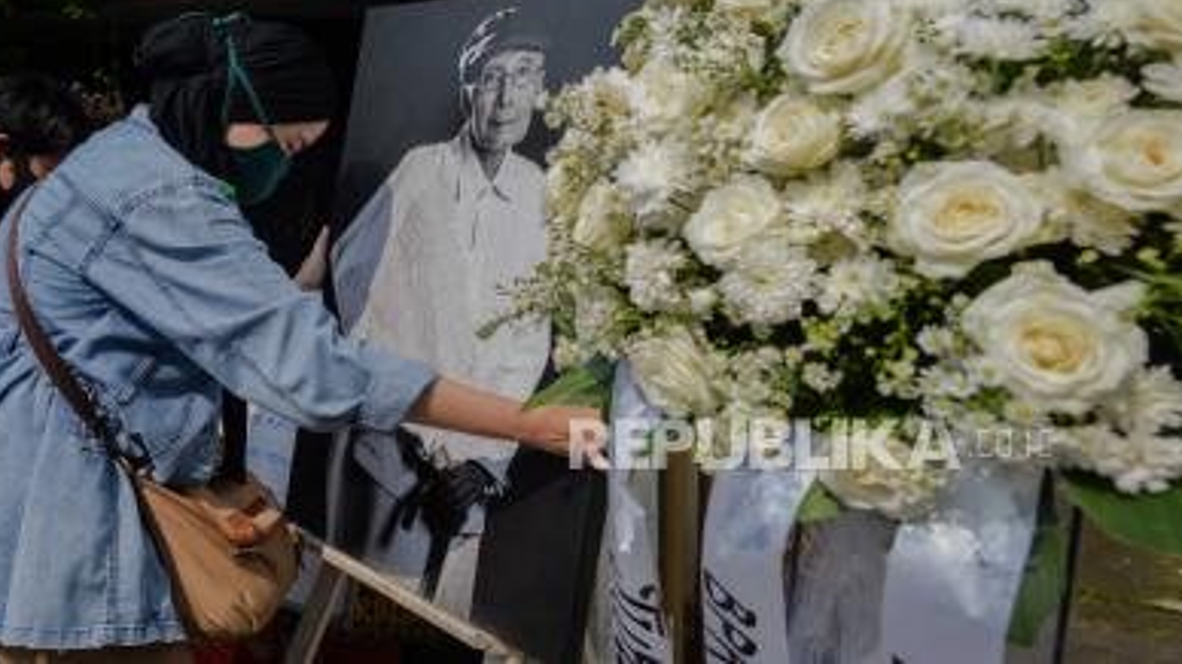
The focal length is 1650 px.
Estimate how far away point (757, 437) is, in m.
1.56
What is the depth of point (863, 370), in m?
1.55
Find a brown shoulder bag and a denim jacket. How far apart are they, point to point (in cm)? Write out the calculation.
Brown shoulder bag: at (187, 522), depth ≈ 221.6 cm
Denim jacket: at (144, 370), depth ≈ 214.8 cm
Gap across the image ≈ 21.4 cm
Depth gap = 221.6 - 214.8 = 6.8 cm
Total distance = √(gap across the image² + depth gap²) = √(21.4² + 6.8²) = 22.5 cm
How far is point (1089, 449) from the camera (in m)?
1.44
